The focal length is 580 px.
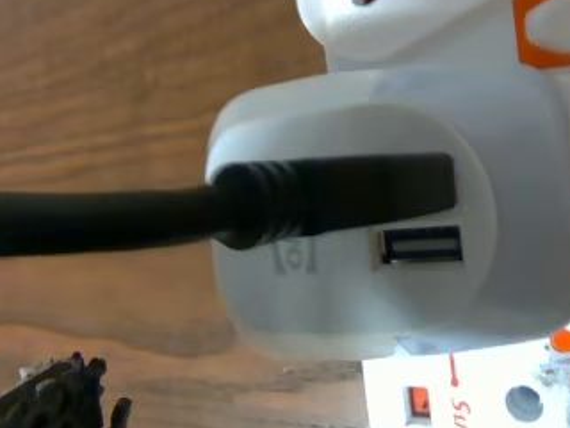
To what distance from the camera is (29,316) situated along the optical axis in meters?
0.24

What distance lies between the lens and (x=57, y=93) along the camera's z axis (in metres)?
0.22

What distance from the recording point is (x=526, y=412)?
0.11 m

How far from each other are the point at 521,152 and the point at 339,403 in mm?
110

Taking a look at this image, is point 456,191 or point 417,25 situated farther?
point 417,25

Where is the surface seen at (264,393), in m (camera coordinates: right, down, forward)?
(-0.005, 0.054, 0.181)

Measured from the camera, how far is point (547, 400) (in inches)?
4.25

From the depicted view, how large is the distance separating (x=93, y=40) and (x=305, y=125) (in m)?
0.14

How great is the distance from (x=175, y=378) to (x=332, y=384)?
0.06 metres

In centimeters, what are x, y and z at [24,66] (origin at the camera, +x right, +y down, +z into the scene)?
(-9.6, -5.5, 22.6)

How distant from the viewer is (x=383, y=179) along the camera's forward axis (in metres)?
0.06

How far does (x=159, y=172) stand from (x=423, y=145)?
127 millimetres

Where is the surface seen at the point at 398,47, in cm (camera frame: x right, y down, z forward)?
(2.3, -3.4, 11.4)

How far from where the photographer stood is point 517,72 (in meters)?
0.08

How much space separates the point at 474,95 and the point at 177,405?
0.16 metres

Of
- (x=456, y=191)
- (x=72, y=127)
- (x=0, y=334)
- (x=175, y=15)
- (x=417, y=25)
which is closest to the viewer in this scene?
(x=456, y=191)

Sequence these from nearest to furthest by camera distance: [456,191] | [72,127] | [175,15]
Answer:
[456,191], [175,15], [72,127]

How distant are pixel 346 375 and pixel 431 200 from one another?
0.10 m

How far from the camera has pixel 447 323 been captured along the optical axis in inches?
3.31

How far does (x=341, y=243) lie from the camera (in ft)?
0.30

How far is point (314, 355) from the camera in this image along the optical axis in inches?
3.97

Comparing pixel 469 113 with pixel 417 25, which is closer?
pixel 469 113

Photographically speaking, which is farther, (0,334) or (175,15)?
(0,334)
